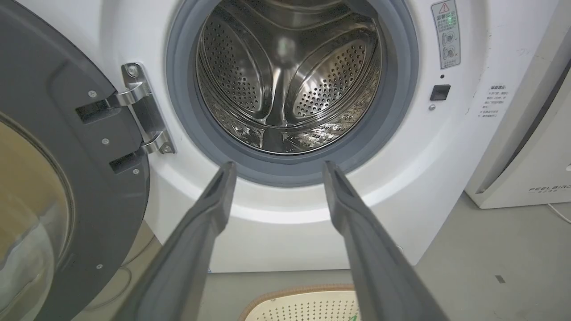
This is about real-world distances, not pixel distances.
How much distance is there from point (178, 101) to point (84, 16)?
0.433 feet

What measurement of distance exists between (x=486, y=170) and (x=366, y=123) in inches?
22.11

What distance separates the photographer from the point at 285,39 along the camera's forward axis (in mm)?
610

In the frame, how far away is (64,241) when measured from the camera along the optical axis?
261 mm

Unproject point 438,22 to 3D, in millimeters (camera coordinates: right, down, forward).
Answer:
(184, -158, 249)

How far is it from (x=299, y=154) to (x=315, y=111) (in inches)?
12.66

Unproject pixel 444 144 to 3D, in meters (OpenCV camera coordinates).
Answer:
(0.249, -0.017, 0.331)

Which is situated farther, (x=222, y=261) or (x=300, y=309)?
(x=222, y=261)

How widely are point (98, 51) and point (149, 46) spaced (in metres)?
0.056

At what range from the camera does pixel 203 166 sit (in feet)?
1.246

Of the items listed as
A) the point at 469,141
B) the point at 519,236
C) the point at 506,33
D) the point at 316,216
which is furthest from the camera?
the point at 519,236

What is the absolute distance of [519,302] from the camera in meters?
0.483

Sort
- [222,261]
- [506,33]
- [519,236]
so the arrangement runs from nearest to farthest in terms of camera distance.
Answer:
[506,33] → [222,261] → [519,236]

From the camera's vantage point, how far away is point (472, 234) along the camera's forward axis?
0.639m

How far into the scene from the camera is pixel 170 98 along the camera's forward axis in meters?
0.308

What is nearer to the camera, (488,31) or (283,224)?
(488,31)

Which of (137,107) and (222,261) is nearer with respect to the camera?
(137,107)

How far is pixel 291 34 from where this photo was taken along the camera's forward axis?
601 mm

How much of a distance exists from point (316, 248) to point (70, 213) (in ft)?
1.427

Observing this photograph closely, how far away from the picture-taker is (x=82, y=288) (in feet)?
0.991

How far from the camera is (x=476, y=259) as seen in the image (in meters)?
0.578

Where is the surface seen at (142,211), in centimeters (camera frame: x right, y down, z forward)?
(-21.4, 8.6, 32.7)

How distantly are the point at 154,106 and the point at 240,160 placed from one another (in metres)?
0.156
